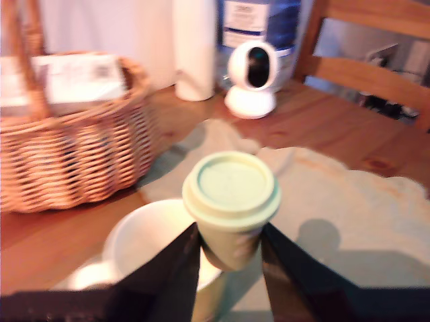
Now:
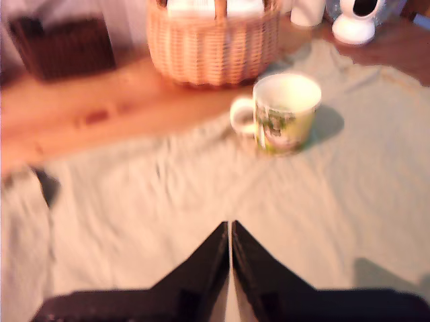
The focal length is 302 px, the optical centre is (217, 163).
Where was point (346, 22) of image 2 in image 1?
[240, 95]
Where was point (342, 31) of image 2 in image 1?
[238, 106]
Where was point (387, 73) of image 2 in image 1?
[302, 156]
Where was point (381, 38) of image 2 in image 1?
[280, 107]
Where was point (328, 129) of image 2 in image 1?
[248, 263]
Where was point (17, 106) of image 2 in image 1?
out of view
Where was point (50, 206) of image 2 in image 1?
out of view
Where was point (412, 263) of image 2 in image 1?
out of view
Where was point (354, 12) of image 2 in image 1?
[248, 84]
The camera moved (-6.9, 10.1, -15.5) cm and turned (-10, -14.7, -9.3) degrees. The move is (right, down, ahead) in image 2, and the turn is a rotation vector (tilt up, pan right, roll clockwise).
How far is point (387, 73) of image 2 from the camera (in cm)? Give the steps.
Match in image 1: (302, 156)
Lens distortion: small
With the camera's turn undone = (302, 156) rotated by (10, 14.7, 9.3) degrees = (401, 121)
Disparity in y = 121 − 73 = 48 px
Pixels from centre = 121 − 163 = -42 px
Depth = (focal length × move down − pixels from centre × move ahead) / disparity = (302 × 10.1 − (-42) × (-15.5)) / 48 = (3050.2 − 651) / 48 = 2399.2 / 48 = 50.0 cm
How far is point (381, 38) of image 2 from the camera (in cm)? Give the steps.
Match in image 1: (280, 107)
Lens distortion: small
With the camera's turn undone = (280, 107) rotated by (10, 14.7, 9.3) degrees = (388, 61)
Disparity in y = 61 − 38 = 23 px
Pixels from centre = 61 − 163 = -102 px
Depth = (focal length × move down − pixels from centre × move ahead) / disparity = (302 × 10.1 − (-102) × (-15.5)) / 23 = (3050.2 − 1581) / 23 = 1469.2 / 23 = 63.9 cm
